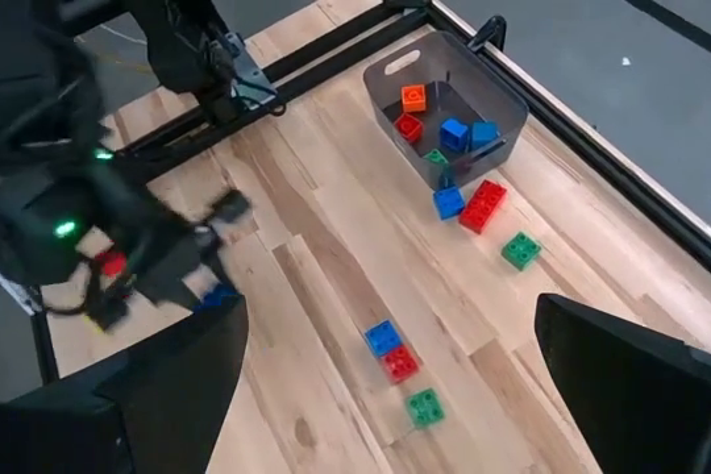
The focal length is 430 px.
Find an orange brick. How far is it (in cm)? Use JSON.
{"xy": [414, 94], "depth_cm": 60.9}
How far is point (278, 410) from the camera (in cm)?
48.2
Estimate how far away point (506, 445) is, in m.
0.431
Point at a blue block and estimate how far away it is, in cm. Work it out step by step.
Position in the image: (381, 336)
Endpoints: (369, 347), (396, 330)
Apparent span = sqrt((396 - 369)**2 + (347 - 330)**2) = 32 px
Physical span ~ 3.5 cm
Distance from the camera = focal length * physical span / apparent span = 430 * 3.5 / 32 = 47.0 cm
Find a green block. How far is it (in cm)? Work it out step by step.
Position in the image: (522, 249)
Endpoints: (509, 262), (532, 240)
Apparent span = sqrt((532 - 509)**2 + (262 - 240)**2) = 32 px
Physical span ~ 3.7 cm
Distance from the camera = focal length * physical span / apparent span = 430 * 3.7 / 32 = 49.7 cm
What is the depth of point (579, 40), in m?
1.727
